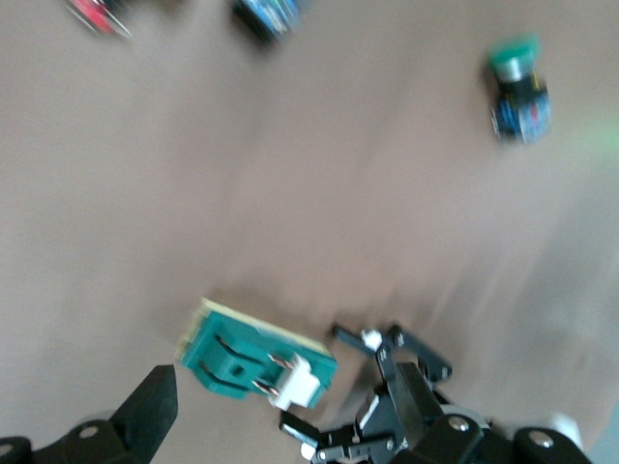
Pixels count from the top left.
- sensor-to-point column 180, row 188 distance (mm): 248
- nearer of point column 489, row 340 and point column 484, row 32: point column 484, row 32
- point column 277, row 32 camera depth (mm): 221
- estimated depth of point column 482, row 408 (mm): 451
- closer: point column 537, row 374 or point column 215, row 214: point column 215, row 214
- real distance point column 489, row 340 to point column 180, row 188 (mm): 368
